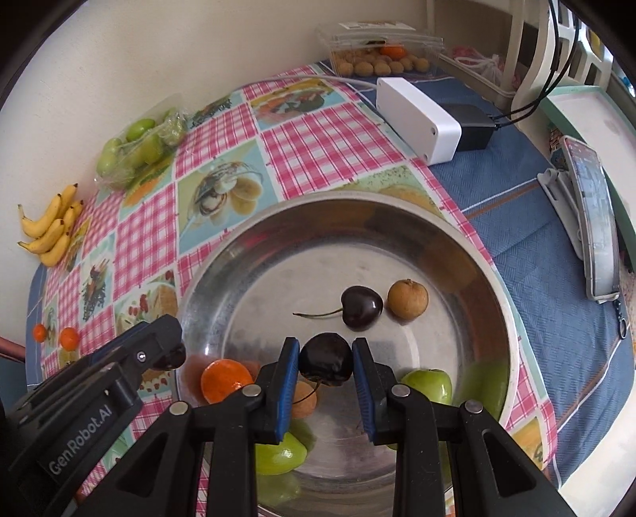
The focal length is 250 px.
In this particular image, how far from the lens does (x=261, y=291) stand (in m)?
0.184

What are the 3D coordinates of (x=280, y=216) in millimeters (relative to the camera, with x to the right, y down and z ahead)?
(-30, -45, 169)

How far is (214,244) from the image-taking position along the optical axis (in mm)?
209

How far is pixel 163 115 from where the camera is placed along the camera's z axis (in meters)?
0.286

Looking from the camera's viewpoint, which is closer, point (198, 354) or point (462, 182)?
point (198, 354)

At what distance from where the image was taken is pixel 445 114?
0.161m

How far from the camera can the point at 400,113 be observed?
0.196 meters

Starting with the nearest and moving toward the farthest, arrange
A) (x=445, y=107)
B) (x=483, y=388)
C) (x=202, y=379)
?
(x=483, y=388) → (x=202, y=379) → (x=445, y=107)

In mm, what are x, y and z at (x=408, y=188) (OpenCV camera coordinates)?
(75, -80, 194)

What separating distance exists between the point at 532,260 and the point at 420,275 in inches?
4.47

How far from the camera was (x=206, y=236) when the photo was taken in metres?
0.216

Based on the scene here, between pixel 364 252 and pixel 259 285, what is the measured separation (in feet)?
0.276

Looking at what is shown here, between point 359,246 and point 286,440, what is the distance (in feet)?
0.472

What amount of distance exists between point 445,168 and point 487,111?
0.169 meters

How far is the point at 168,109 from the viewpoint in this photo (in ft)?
0.930

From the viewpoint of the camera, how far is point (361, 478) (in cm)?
12.8

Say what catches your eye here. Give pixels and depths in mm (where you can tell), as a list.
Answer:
- white box [417, 113]: 170 mm
- phone [596, 217]
- brown longan [408, 299]: 144 mm
- stemmed cherry [361, 306]: 150 mm

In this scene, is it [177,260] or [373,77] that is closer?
[177,260]
